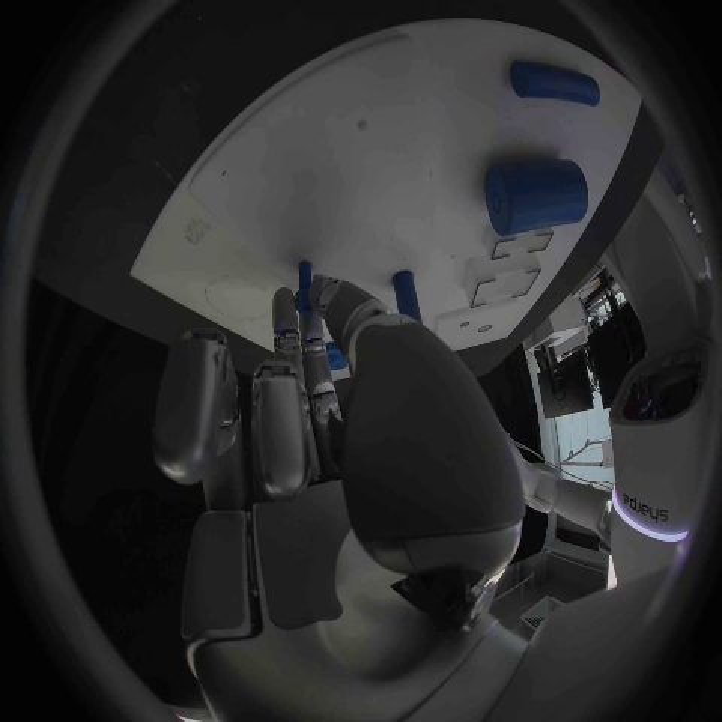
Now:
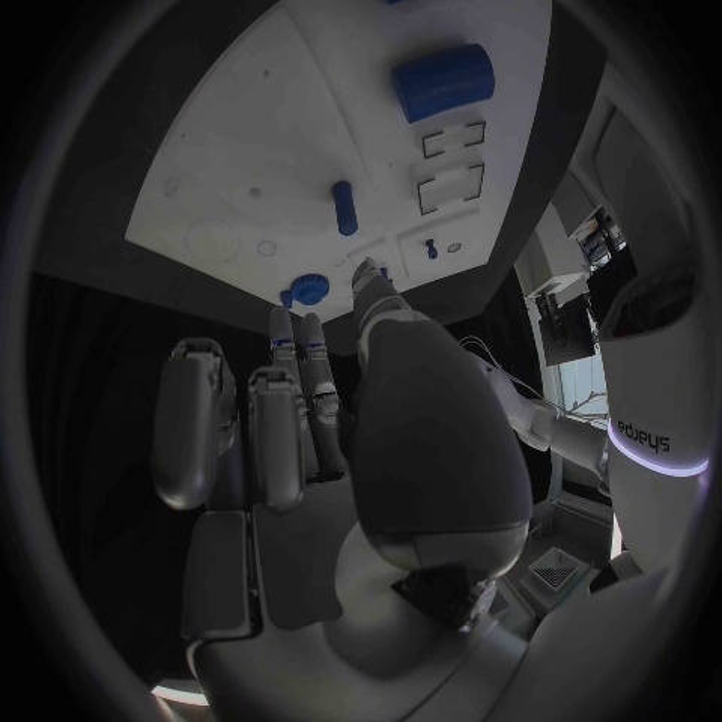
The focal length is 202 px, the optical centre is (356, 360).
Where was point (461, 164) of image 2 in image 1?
[519, 267]
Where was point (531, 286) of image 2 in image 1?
[532, 342]
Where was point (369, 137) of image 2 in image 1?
[443, 229]
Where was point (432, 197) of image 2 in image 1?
[485, 294]
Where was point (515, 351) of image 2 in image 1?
[515, 405]
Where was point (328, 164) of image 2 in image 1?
[397, 251]
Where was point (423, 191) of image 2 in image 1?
[480, 289]
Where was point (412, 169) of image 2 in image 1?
[472, 263]
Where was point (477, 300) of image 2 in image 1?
[488, 364]
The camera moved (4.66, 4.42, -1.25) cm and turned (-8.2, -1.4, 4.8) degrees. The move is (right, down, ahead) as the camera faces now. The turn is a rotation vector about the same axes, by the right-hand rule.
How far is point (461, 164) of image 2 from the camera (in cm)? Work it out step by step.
Same point in image 1: (519, 267)
Lens distortion: too large to triangulate
Depth by eye ~ 13.4 cm
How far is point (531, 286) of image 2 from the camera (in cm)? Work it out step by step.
Same point in image 1: (532, 342)
Lens distortion: too large to triangulate
Depth by eye ~ 113.1 cm
